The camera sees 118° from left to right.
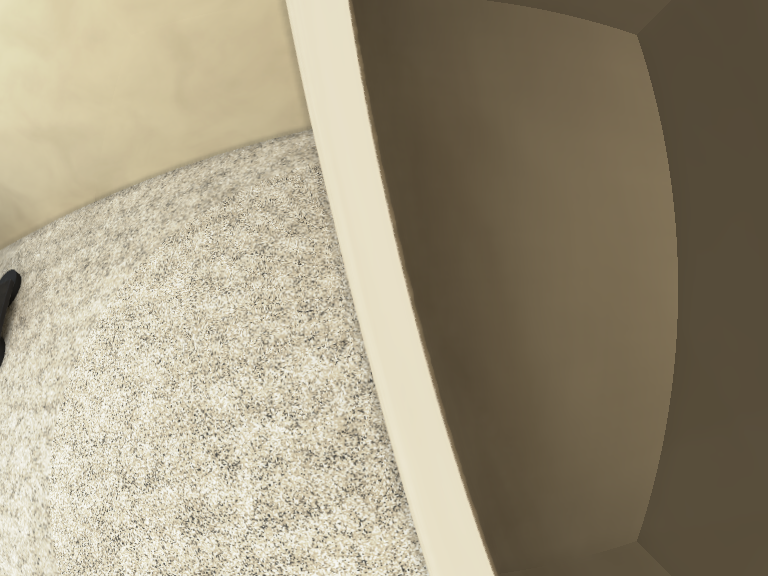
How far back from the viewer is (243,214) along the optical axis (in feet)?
5.16

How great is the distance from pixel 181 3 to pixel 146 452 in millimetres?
1775

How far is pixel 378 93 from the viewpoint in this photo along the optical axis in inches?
19.04

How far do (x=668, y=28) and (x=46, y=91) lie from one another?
2.18 m

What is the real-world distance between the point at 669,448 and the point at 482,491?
15.84 inches

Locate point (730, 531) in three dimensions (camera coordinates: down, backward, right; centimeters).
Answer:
(8.5, -7.0, 12.1)

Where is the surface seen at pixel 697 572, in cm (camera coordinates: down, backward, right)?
(11.6, -8.2, 12.8)

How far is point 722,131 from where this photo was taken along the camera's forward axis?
6.4 centimetres

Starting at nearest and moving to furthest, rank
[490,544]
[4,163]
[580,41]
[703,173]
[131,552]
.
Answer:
[703,173] → [580,41] → [490,544] → [131,552] → [4,163]

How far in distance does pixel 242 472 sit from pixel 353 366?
506mm

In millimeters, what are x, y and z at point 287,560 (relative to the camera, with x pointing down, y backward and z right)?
(807, -880, -286)

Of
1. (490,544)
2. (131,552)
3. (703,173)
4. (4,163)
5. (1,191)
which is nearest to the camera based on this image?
(703,173)

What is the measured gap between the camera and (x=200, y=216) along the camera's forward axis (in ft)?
5.21

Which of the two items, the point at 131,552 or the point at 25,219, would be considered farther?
the point at 25,219

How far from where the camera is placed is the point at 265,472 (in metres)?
1.02

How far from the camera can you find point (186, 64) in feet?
4.39

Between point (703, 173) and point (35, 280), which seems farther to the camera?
point (35, 280)

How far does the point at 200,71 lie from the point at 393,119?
151.4 cm

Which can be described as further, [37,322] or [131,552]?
[37,322]

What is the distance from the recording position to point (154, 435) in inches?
42.48

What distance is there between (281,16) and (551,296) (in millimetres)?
1719

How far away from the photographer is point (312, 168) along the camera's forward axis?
1.70 metres

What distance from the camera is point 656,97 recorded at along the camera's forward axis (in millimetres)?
83
